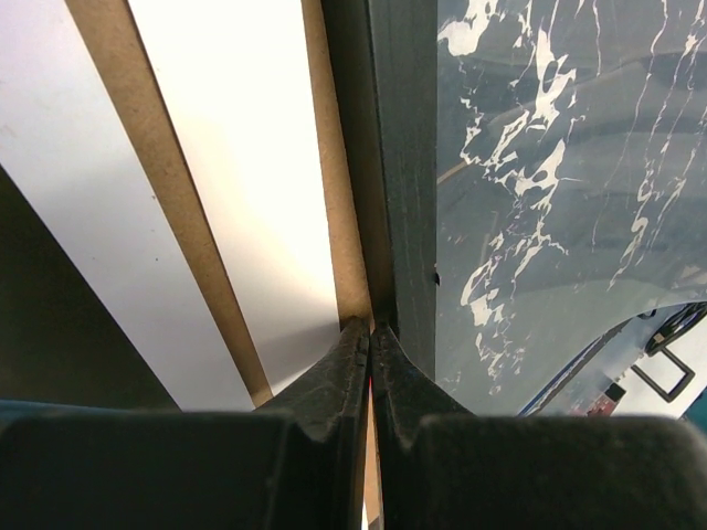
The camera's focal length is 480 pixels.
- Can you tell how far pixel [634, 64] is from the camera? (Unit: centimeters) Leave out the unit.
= 17.1
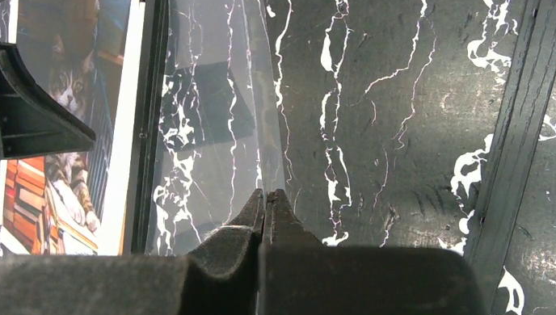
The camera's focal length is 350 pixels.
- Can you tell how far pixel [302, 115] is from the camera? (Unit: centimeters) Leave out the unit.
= 27.2
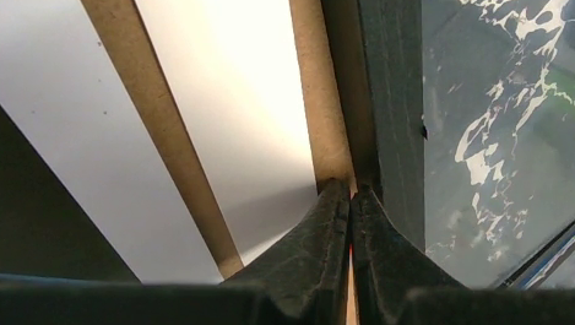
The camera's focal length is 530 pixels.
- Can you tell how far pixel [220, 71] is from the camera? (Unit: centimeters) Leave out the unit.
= 9.6
